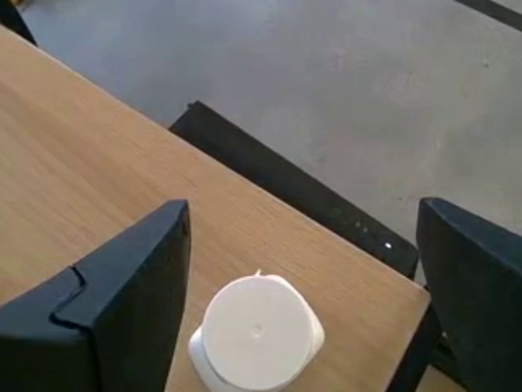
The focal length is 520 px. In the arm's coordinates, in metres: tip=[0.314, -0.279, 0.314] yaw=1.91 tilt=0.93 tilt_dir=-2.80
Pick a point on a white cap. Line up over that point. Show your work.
White cap: pixel (257, 323)
Going straight down, the gripper lands at: (295, 319)
Error right in the image ~ -0.013 m
Error up in the image ~ -0.002 m
Image right, in the arm's axes = (cos(yaw), sin(yaw)) = (cos(1.91), sin(1.91)) = (-0.333, 0.943)
Image up, in the arm's axes = (-sin(yaw), cos(yaw)) = (-0.943, -0.333)
Move = error right * image right + error up * image up = -0.013 * (-0.333, 0.943) + (-0.002) * (-0.943, -0.333) = (0.006, -0.012) m
Target = tip + move = (0.314, -0.279) + (0.006, -0.012) = (0.320, -0.291) m
Length of the move = sqrt(0.006**2 + (-0.012)**2) = 0.013 m
Lined up to begin with (within 0.02 m)? 0.013 < 0.02, so yes
